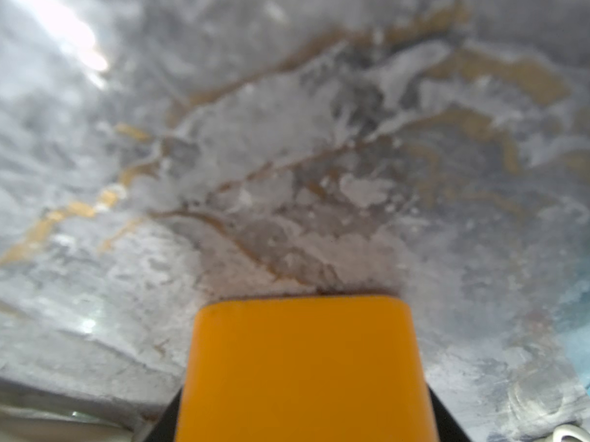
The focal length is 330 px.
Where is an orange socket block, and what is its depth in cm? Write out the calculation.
Pixel: (306, 418)
Opposite edges: (180, 406), (428, 395)
Size in the image = √((428 − 180)² + (406 − 395)²) = 248 px
Actual size ≈ 4.7 cm
Distance = focal length × actual size ÷ size in the image = 330 × 4.7 ÷ 248 = 6.3 cm
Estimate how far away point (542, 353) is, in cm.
11.8
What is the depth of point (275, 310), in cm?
6.8
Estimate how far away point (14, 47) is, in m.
0.03
